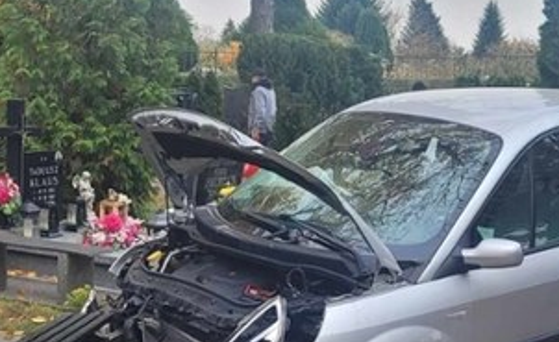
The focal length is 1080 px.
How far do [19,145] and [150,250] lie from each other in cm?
502

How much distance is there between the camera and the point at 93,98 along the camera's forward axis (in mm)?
11902

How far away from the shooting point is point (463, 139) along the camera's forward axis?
5.72 meters

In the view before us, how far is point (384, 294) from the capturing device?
4900mm

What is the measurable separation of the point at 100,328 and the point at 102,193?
6849 millimetres

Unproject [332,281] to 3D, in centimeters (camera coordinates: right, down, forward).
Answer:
(24, 51, 494)

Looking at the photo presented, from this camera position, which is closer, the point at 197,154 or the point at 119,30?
the point at 197,154

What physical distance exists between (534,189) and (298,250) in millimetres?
1397

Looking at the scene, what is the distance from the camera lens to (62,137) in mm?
11624

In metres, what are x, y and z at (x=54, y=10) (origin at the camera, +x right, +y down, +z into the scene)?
(-2.40, -1.71, 11.74)

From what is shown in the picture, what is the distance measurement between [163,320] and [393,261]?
113cm

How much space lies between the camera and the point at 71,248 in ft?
27.9

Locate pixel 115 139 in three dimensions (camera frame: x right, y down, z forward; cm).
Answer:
(-178, -34, 1187)

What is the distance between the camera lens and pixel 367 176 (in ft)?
18.9

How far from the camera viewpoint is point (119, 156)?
11882 millimetres

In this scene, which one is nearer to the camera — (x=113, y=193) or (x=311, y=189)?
(x=311, y=189)

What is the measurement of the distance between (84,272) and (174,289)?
11.6ft

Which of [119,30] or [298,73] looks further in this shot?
[298,73]

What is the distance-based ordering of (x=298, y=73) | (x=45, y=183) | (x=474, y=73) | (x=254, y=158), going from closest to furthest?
1. (x=254, y=158)
2. (x=45, y=183)
3. (x=298, y=73)
4. (x=474, y=73)

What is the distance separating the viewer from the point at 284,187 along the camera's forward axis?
588 cm

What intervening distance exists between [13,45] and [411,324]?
8.05m

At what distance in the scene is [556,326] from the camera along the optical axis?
5.49 m

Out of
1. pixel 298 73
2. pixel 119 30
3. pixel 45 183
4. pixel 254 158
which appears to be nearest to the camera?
pixel 254 158
